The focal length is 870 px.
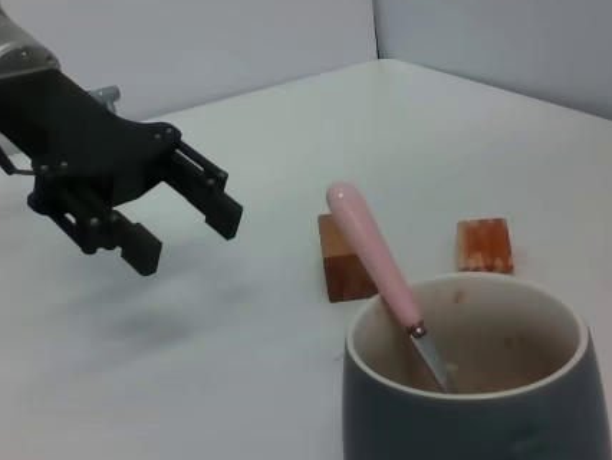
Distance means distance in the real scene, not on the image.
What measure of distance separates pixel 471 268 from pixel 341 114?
0.366 meters

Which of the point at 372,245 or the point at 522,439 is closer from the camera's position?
the point at 522,439

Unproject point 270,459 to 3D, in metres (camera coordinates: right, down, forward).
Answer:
(-0.016, 0.101, 0.389)

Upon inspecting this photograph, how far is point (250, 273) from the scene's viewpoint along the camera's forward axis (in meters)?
0.551

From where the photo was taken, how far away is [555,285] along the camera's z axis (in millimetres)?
494

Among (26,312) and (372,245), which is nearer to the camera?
(372,245)

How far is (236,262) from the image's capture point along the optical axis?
56.9cm

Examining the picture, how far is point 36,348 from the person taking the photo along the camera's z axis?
19.63 inches

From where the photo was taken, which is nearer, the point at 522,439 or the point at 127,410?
the point at 522,439

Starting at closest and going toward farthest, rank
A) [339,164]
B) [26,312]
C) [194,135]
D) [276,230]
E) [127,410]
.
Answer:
[127,410] < [26,312] < [276,230] < [339,164] < [194,135]

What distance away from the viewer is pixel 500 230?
52.1 centimetres

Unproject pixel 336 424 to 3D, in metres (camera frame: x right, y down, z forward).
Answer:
(0.014, 0.089, 0.405)

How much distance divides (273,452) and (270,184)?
32.3 centimetres

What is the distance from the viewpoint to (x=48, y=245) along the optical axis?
24.83 inches

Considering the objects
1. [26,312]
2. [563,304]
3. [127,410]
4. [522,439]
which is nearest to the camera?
[522,439]

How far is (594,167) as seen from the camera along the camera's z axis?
25.01 inches

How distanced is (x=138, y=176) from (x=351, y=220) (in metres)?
0.170

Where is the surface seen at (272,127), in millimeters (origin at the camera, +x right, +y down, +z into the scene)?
(-32, -98, 821)

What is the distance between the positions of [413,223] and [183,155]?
18.4cm

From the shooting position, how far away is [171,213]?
0.656 meters

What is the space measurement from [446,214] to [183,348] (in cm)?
21.2

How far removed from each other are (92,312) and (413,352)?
0.854 feet

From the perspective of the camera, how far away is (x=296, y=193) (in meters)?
0.661
